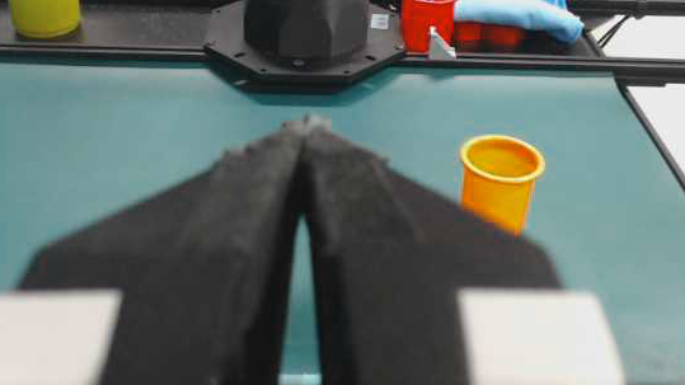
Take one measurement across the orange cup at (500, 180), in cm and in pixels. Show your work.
Actual span ~ 5.2 cm
Edge pixels: (462, 167), (532, 191)
Apparent span = sqrt((532 - 462)**2 + (191 - 167)**2) = 74 px
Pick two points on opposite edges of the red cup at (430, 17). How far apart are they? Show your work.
Actual span ~ 5.5 cm
Edge pixels: (400, 17), (454, 17)
Apparent span = 454 - 400 = 54 px
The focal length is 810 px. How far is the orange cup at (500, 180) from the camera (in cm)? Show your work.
Depth = focal length * actual span / apparent span = 810 * 5.2 / 74 = 56.9 cm
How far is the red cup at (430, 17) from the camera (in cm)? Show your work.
Depth = focal length * actual span / apparent span = 810 * 5.5 / 54 = 82.5 cm
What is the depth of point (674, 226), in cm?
61.6
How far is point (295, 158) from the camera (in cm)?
14.1
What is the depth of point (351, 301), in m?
0.091
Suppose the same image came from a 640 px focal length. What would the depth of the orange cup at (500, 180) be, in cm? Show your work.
Depth = focal length * actual span / apparent span = 640 * 5.2 / 74 = 45.0 cm
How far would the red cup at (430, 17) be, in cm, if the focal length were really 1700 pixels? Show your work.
Depth = focal length * actual span / apparent span = 1700 * 5.5 / 54 = 173.1 cm
